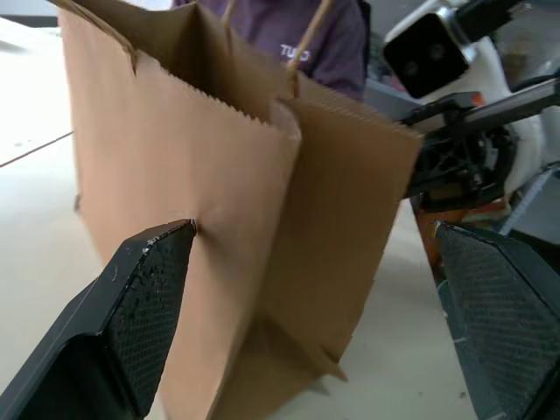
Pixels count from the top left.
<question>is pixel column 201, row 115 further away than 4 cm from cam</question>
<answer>yes</answer>
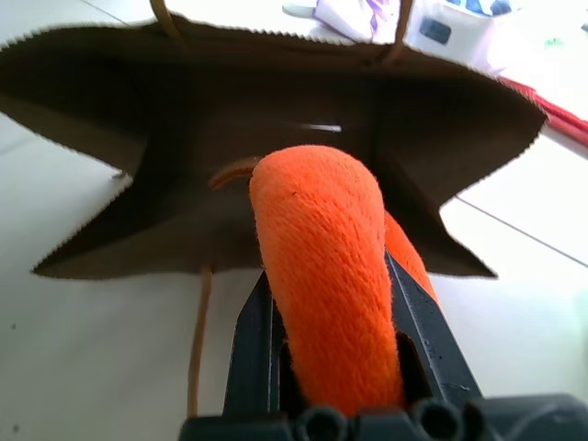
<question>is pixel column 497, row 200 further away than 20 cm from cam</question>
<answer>yes</answer>
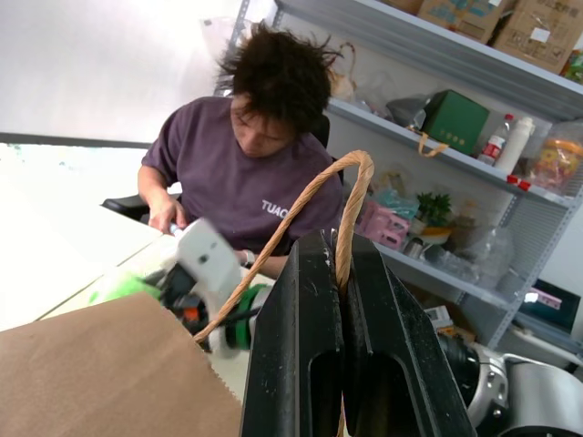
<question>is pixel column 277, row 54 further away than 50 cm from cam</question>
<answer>yes</answer>
